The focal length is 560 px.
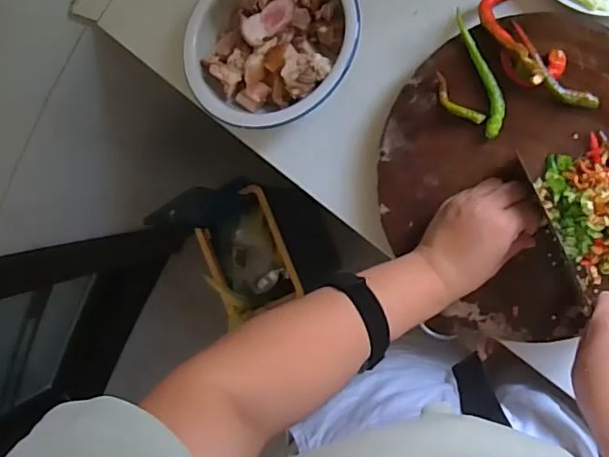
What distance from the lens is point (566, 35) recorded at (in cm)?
48.7

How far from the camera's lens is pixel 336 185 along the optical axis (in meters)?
0.603

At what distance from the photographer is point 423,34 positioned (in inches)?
22.39

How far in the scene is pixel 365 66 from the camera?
0.602 metres

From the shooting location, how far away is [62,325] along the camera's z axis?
1.479 m

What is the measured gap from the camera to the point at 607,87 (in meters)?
0.481

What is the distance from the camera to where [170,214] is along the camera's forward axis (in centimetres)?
96.4

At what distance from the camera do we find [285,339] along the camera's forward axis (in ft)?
1.291

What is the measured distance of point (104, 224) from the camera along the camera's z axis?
95.9 centimetres

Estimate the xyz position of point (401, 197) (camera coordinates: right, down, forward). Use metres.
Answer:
(0.097, -0.031, 0.557)

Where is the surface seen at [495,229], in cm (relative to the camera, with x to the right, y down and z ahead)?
(15.8, 0.0, 44.8)

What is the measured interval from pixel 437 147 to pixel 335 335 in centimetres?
22.9

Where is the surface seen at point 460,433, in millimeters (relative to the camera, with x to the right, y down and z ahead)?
(90, 123, 310)
